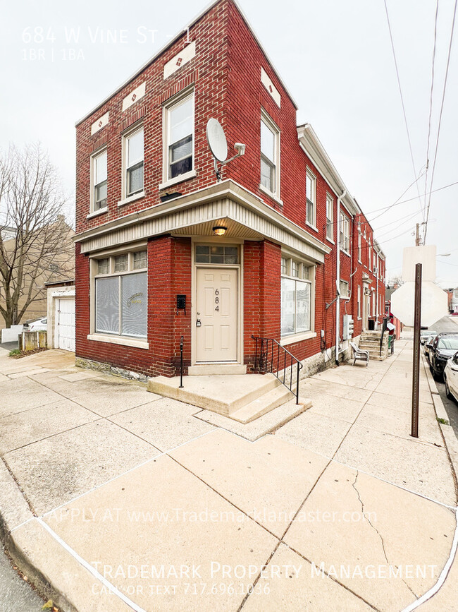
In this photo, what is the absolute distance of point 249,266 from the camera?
6117 millimetres

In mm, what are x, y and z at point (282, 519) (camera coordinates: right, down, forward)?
(473, 1874, 2340)

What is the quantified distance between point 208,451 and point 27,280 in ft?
73.9

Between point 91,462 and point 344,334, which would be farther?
point 344,334

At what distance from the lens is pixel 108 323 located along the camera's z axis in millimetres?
7582

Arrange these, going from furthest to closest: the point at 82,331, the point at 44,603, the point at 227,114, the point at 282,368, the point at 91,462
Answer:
the point at 82,331 > the point at 282,368 > the point at 227,114 > the point at 91,462 > the point at 44,603

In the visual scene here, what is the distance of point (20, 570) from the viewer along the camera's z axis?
199 centimetres

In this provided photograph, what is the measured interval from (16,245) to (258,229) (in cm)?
1699

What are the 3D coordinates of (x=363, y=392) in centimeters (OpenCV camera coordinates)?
(340, 218, 675)

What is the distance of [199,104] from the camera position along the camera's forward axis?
5.50m

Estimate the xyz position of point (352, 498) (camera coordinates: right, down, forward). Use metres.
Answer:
(1.23, 1.91, 2.65)

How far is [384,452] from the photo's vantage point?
3.63 metres

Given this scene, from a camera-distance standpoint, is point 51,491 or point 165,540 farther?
point 51,491

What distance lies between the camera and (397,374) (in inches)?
371

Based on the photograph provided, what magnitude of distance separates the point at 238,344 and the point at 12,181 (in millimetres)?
17167

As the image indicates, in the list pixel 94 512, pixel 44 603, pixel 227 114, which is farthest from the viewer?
pixel 227 114

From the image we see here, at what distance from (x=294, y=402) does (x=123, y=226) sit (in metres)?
5.66

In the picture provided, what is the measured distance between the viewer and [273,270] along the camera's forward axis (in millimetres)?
6426

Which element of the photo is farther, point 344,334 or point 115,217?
point 344,334

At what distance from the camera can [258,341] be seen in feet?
19.8

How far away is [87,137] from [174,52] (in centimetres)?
385

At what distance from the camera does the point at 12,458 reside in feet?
10.4

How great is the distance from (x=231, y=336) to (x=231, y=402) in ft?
6.34
